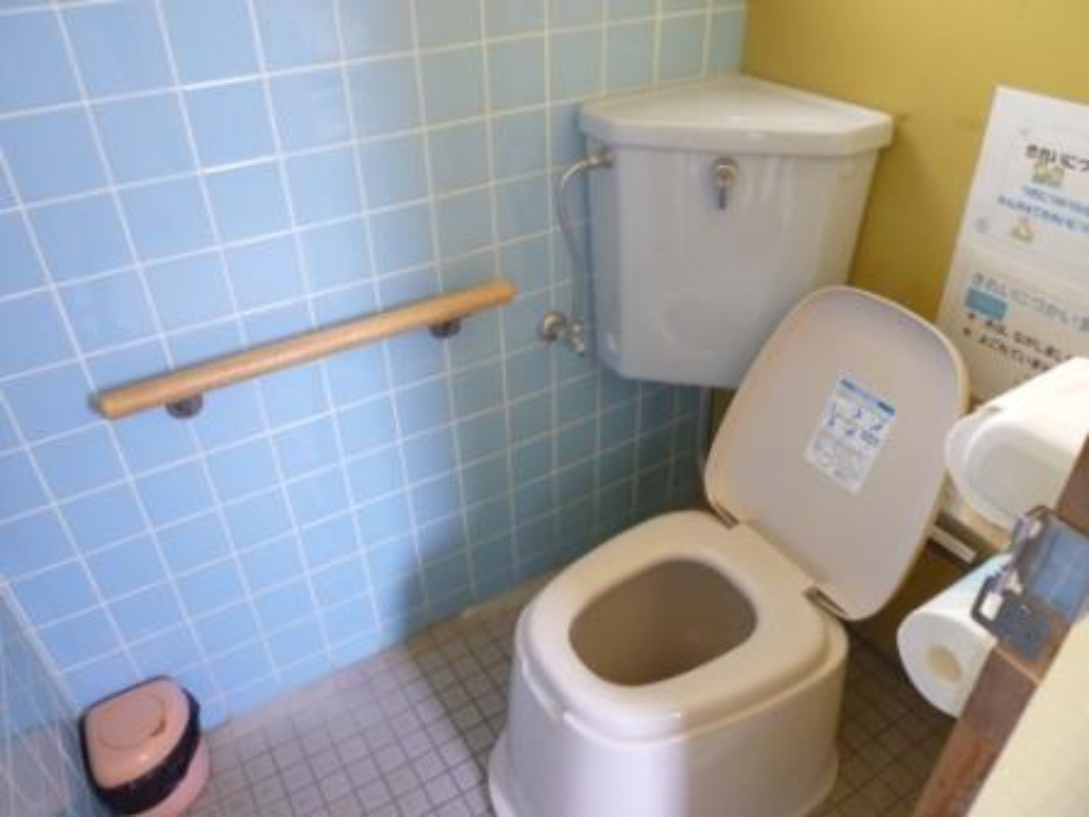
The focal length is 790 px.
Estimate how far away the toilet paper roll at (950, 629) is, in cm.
65.1
